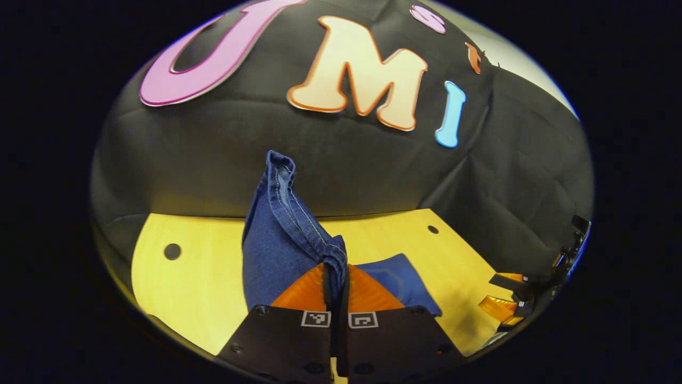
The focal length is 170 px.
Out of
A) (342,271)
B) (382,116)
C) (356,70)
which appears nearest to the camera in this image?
(342,271)

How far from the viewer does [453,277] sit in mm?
372

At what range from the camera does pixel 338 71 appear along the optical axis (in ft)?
0.75

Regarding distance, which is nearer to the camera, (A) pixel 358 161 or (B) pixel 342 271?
(B) pixel 342 271

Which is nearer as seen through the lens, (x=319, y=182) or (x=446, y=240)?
(x=319, y=182)

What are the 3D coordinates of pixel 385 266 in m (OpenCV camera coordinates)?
(0.110, 0.192, 0.369)

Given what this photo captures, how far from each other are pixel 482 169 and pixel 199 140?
3.446 ft

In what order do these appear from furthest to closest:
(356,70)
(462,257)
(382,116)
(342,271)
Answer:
(462,257)
(382,116)
(356,70)
(342,271)

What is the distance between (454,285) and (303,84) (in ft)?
2.14

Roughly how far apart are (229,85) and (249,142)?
128 mm

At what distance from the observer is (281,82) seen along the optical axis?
0.685ft

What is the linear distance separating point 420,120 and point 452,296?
0.55 m

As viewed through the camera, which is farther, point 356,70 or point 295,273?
point 356,70

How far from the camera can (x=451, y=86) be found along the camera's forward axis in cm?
33.6

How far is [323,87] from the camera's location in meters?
0.24

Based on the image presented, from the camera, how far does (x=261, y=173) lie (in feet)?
1.04

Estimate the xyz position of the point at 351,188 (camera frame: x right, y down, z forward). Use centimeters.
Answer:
(3.2, -2.4, 44.7)

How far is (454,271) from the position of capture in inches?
15.57

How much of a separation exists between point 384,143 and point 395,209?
330 mm

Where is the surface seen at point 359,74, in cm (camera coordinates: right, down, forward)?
(3.7, -26.1, 24.5)

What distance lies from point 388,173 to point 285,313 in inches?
18.10

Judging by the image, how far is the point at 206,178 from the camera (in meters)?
0.27

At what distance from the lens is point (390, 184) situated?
507 millimetres
